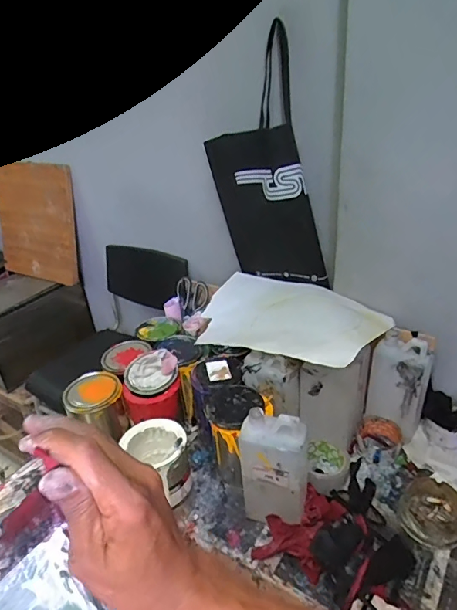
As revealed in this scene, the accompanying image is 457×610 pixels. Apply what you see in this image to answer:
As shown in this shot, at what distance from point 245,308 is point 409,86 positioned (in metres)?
0.521

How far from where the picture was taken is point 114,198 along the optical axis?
1269 millimetres

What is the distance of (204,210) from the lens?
109.2 cm

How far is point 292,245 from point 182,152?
37.5 centimetres

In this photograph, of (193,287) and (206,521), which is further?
(193,287)

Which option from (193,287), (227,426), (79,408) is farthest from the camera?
(193,287)

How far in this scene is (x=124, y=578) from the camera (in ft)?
0.853

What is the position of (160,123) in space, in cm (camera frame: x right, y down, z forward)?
(-17.2, -45.7, 109.0)

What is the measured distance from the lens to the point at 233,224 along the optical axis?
3.332 feet

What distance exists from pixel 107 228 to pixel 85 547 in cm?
116.4

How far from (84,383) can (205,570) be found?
58.1cm

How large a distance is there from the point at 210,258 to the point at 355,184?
404 millimetres

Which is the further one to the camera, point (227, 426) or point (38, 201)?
point (38, 201)

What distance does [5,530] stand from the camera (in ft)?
0.823

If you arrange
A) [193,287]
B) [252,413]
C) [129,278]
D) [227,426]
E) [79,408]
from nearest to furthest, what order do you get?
[252,413] < [227,426] < [79,408] < [193,287] < [129,278]

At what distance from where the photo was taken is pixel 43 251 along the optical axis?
1424mm

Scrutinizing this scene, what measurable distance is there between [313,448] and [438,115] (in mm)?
632

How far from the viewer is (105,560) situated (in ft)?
0.850

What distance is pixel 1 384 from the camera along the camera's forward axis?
1.393m

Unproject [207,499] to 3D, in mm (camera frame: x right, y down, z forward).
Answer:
(-37, 339, 754)

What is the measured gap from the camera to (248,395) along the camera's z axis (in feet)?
2.513

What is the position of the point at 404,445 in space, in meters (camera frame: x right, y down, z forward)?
(0.335, 0.266, 0.823)

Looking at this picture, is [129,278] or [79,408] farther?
[129,278]
